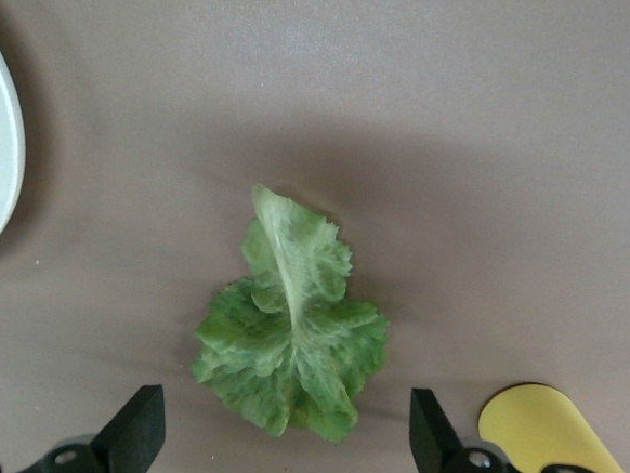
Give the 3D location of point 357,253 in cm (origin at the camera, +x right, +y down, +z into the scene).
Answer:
(2.5, 1.0, 24.7)

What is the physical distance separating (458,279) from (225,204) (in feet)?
0.470

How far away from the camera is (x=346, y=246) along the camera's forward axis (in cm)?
24.0

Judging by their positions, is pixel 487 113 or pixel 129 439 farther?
pixel 487 113

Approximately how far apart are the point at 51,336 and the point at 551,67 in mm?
338

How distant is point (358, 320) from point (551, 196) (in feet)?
0.414

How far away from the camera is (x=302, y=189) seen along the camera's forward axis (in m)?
0.236

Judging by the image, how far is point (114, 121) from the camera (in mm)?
229

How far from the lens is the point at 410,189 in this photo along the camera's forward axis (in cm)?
23.1

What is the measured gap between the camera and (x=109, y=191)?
0.243m

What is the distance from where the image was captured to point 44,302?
0.888 ft

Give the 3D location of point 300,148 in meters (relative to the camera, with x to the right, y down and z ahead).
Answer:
(-0.008, -0.047, 0.228)

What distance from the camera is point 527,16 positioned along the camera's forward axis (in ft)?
0.656

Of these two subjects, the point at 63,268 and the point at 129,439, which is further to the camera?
the point at 63,268

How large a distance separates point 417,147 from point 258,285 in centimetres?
12.0

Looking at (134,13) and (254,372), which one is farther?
(254,372)

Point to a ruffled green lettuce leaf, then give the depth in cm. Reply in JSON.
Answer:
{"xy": [291, 336], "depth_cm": 24.9}

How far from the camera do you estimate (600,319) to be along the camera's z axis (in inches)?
9.80
